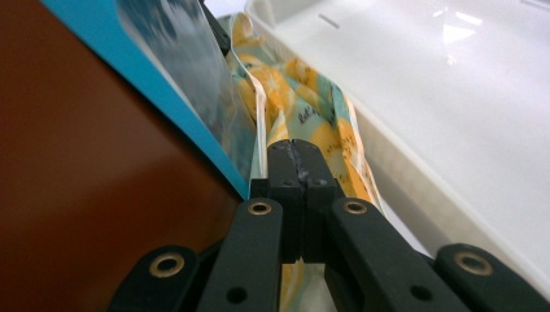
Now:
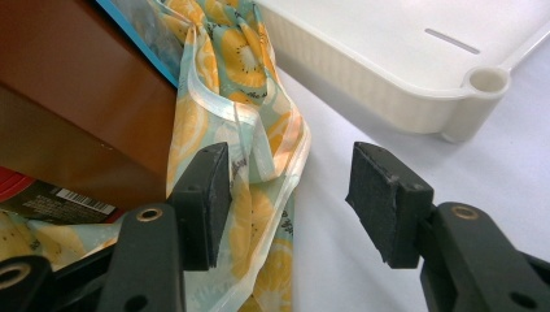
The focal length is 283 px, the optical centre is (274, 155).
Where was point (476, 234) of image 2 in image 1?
on the gripper
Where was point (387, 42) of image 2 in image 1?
[500, 178]
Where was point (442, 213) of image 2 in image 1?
on the gripper
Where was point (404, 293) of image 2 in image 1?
out of view
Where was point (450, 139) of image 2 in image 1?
out of view
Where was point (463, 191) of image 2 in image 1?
out of view
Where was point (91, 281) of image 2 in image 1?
on the gripper
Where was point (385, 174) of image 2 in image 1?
on the gripper
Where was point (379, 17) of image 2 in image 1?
[490, 141]
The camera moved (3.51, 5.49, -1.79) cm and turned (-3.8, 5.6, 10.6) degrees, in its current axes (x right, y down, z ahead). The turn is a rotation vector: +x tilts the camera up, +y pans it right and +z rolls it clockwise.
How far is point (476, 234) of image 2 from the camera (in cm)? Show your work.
Same point in image 1: it moves with the camera, so can't triangulate
Estimated depth ~ 5.9 cm
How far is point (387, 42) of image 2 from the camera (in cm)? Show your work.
Same point in image 1: (500, 178)
Lens distortion: small
Without the rotation = (500, 178) rotated by (3.8, -5.6, -10.6) degrees = (457, 122)
Shift in y = 122 - 42 = 80 px
Pixels from centre = 122 - 155 = -33 px
Depth = (focal length * move down - pixels from centre * move ahead) / shift = (283 * 5.49 - (-33) * (-1.79)) / 80 = (1553.67 - 59.07) / 80 = 1494.6 / 80 = 18.7 cm
